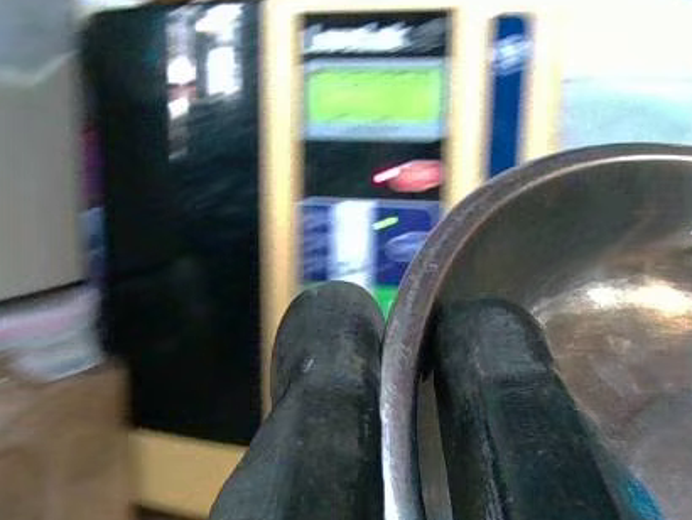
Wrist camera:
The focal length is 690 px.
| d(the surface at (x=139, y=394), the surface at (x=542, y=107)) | 257 mm |
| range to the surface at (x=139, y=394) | 372 mm |
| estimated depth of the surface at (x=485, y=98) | 307 mm |
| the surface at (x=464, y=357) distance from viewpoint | 79 mm |
